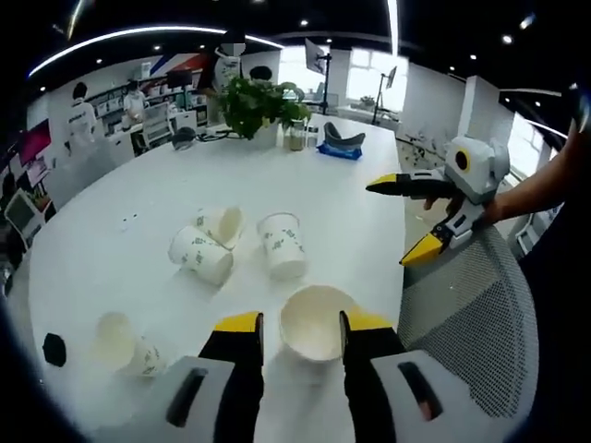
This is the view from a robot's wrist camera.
**Question:** Give an estimate of the distance between the potted plant located at 259,106 and the white table located at 138,194. A rough figure will do.
**Answer:** ~50cm.

**Question:** The potted plant located at 259,106 is how far from the camera? A rough figure will do.
**Answer:** ~59cm.

**Question:** Which sits closer to the camera, the white table located at 138,194 or the point at 199,285, in this frame?
**Answer:** The point at 199,285.

**Question:** Could you estimate how far the point at 344,98 is from the camera? A rough figure will do.
**Answer:** ~423cm.

**Question:** Tell me the distance from the viewpoint to the point at 428,331. A rough figure will do.
**Answer:** ~21cm.

**Question:** Hey, which is nearer the camera, the point at 419,167 or the point at 404,105?
**Answer:** The point at 419,167.

**Question:** How far from the camera would you say the point at 382,149 is? A rough figure will do.
**Answer:** ~93cm.

**Question:** Depth reading at the point at 256,249? A rough figure will do.
**Answer:** ~33cm.

